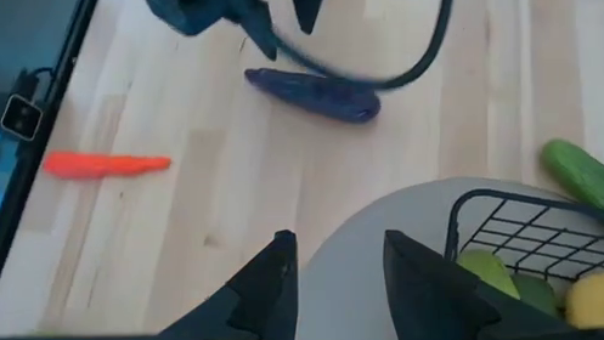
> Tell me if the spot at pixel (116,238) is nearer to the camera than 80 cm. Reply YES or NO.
YES
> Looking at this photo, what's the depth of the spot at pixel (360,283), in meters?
0.376 m
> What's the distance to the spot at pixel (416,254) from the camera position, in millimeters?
88 mm
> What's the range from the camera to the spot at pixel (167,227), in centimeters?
42.5 cm
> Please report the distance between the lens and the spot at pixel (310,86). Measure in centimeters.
42.6 cm
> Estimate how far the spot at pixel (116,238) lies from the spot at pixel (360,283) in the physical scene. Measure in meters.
0.266 m
